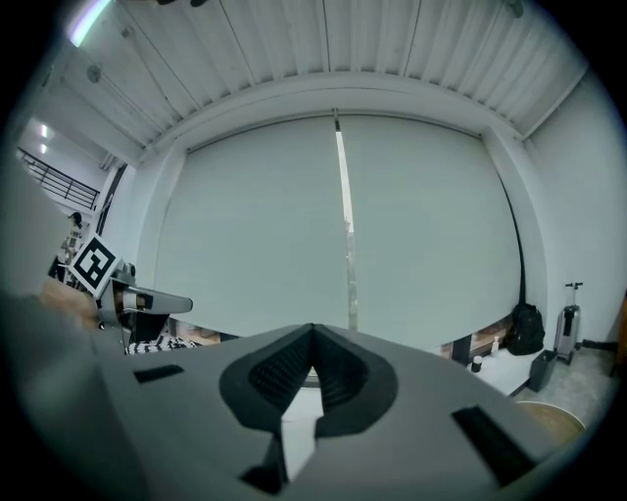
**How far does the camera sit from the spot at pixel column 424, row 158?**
About 86.4 centimetres from the camera.

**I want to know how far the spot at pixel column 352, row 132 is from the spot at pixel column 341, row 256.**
Approximately 101.3 centimetres.

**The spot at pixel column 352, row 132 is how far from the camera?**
Roughly 96.8 centimetres from the viewpoint.

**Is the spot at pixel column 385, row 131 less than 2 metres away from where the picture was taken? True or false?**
True

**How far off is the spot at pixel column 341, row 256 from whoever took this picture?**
The camera is 80.4 centimetres from the spot at pixel column 341, row 256.

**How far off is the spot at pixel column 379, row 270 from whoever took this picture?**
Maybe 76.2 centimetres.

